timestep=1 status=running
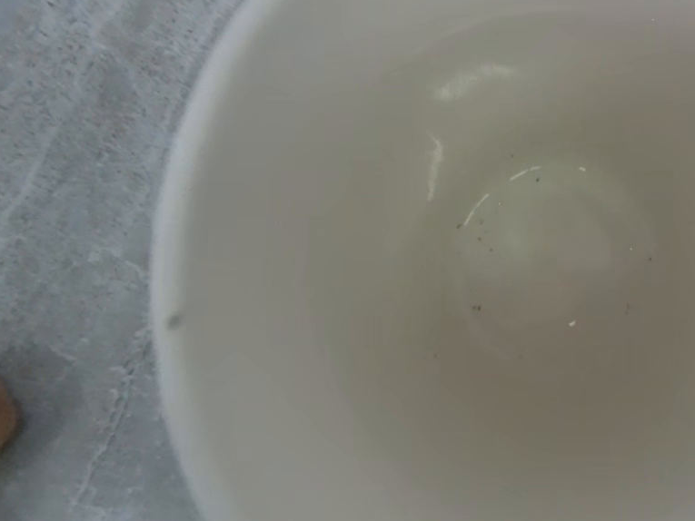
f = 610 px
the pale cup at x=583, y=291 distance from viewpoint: 14.0 cm.
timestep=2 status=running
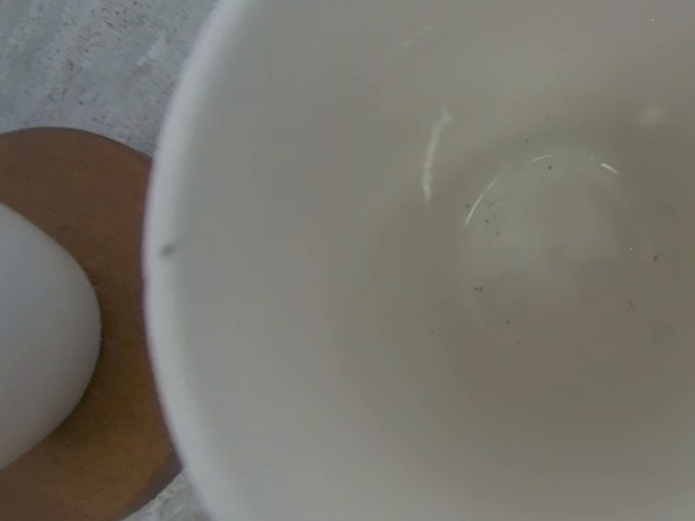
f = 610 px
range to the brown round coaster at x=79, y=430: 19.4 cm.
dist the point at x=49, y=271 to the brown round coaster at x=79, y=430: 4.2 cm.
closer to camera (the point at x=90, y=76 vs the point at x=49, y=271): The point at x=49, y=271.
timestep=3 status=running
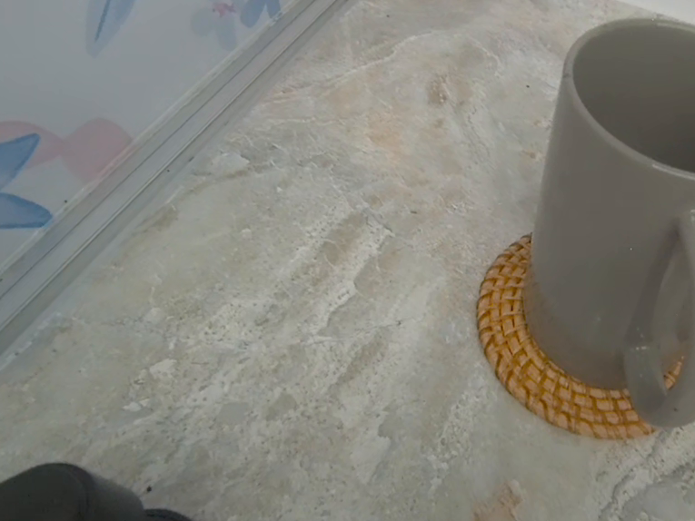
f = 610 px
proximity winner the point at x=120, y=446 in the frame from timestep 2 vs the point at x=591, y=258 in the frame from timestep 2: The point at x=591, y=258 in the frame from timestep 2.
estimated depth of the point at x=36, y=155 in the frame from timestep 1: 19.4 cm.
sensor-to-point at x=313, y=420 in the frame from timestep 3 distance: 24.4 cm.
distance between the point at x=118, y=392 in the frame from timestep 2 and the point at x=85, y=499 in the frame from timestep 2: 2.7 cm.
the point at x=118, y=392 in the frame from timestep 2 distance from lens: 19.1 cm.
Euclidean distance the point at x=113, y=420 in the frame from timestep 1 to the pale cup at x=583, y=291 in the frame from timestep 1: 12.5 cm.
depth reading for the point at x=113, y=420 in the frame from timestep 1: 18.7 cm.
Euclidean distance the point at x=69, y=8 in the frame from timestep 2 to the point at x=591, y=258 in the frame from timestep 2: 18.0 cm.
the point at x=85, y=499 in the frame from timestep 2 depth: 19.1 cm.
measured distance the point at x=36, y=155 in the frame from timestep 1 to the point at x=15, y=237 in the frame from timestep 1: 2.1 cm.
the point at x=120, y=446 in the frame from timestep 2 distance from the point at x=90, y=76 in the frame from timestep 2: 10.4 cm.
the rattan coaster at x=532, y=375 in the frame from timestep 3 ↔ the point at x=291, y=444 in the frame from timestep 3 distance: 9.2 cm.
